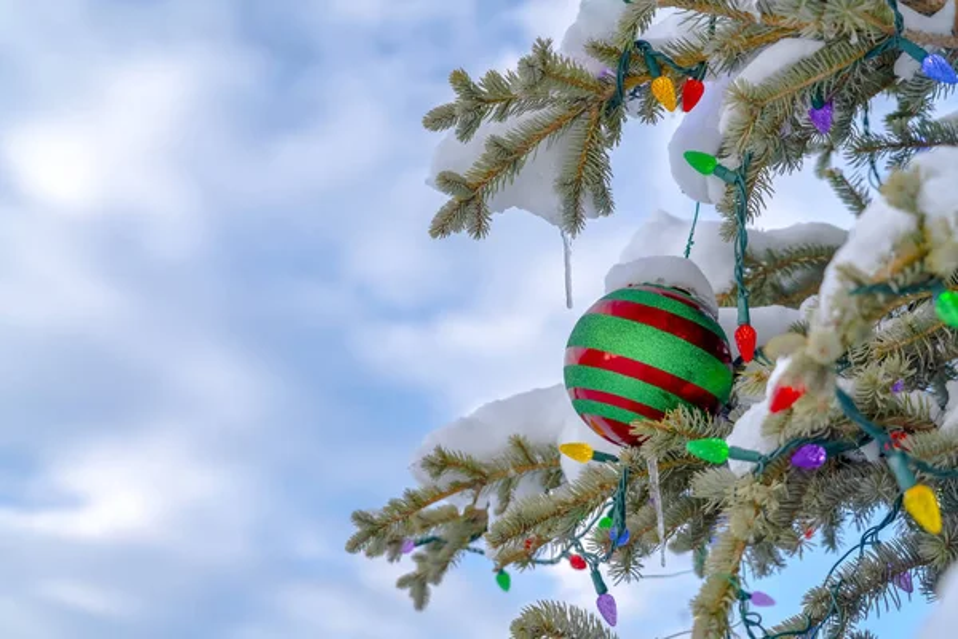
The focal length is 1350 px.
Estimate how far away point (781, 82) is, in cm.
108.0
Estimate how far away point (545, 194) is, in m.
1.327
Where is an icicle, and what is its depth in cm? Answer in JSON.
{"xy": [657, 502], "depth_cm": 108.7}
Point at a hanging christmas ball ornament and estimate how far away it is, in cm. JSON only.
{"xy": [645, 358], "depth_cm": 115.2}
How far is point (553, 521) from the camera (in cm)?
117.3
